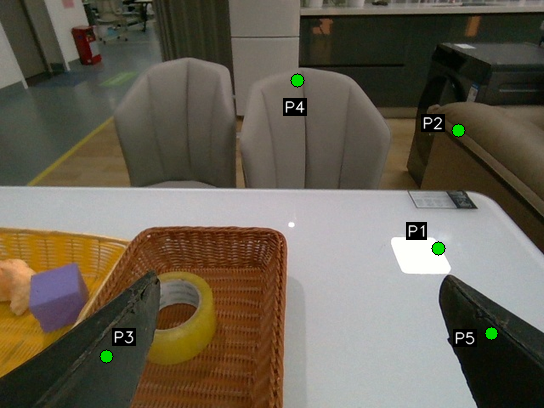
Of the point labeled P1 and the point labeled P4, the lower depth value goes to the point labeled P1.
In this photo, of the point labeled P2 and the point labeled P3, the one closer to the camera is the point labeled P3.
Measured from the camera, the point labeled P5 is 7.8 centimetres away.
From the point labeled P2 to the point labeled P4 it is 80.3 centimetres.
